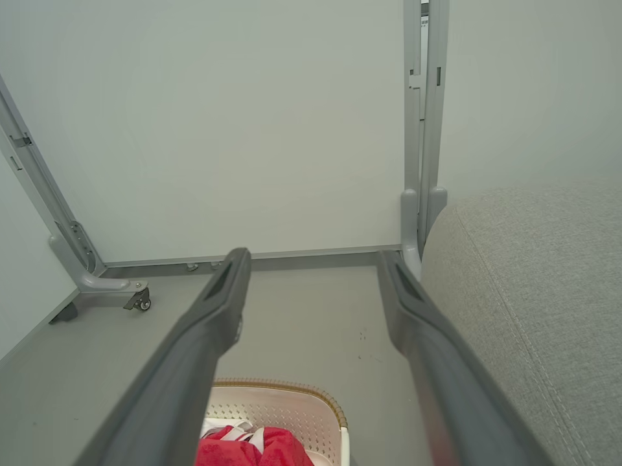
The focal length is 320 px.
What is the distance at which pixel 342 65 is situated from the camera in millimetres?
663

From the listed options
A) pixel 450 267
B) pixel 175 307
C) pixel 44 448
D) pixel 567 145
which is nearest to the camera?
pixel 450 267

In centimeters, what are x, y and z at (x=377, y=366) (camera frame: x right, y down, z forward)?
(13.3, 26.7, 64.2)

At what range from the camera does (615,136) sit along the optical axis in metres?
0.676

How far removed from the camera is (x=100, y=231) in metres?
0.939

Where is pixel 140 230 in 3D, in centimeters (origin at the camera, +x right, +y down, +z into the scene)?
(-50.6, -0.6, 92.5)

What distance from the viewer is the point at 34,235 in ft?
2.521

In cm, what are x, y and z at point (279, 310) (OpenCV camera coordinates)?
(-8.1, 19.9, 81.7)

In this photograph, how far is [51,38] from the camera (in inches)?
26.53

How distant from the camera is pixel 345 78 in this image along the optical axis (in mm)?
676

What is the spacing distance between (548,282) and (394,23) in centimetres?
55.8

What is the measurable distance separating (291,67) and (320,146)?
7.10 inches

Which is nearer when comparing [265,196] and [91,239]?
[265,196]

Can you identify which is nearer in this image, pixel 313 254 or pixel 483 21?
pixel 483 21

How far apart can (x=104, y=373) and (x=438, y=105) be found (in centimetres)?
96.9

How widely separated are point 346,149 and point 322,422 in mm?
559

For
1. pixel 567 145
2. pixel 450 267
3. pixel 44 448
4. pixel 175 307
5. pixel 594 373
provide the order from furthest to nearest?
1. pixel 175 307
2. pixel 567 145
3. pixel 44 448
4. pixel 450 267
5. pixel 594 373

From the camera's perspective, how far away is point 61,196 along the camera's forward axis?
0.885m

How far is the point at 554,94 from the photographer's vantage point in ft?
2.129

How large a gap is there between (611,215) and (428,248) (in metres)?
0.235

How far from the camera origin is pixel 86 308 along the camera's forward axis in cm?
94.5

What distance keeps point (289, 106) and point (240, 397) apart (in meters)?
0.589
